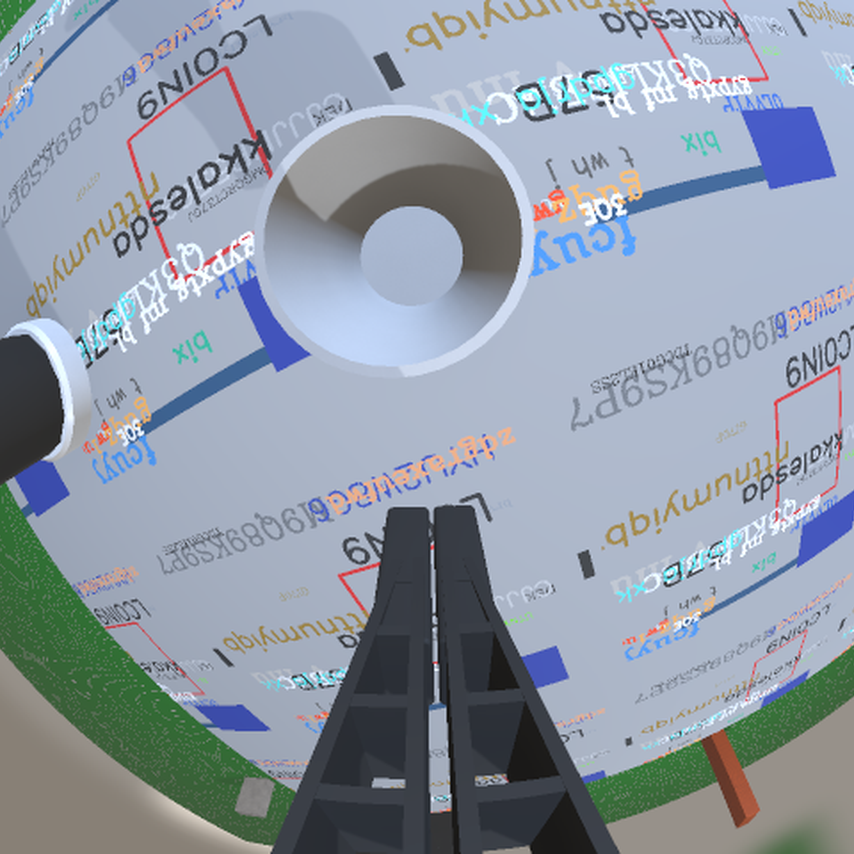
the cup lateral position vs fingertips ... Left 0.014 meters.
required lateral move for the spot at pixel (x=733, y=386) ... Right.
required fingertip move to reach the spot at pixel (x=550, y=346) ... Right 0.054 meters / up 0.033 meters / forward 0.096 meters.
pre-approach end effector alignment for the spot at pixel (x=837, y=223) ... Right 0.243 meters / up 0.125 meters.
